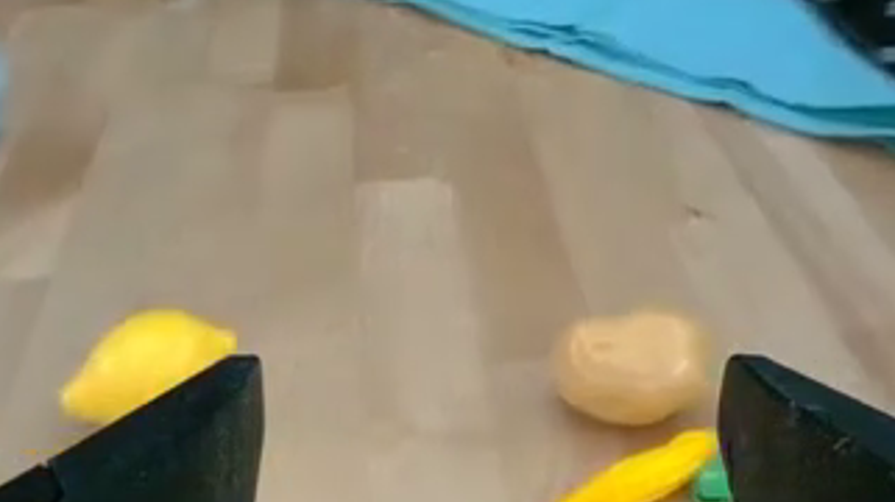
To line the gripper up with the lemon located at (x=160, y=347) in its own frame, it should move 9.4 cm to the left and 8.4 cm down.
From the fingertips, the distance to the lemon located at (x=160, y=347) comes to 22.3 cm.
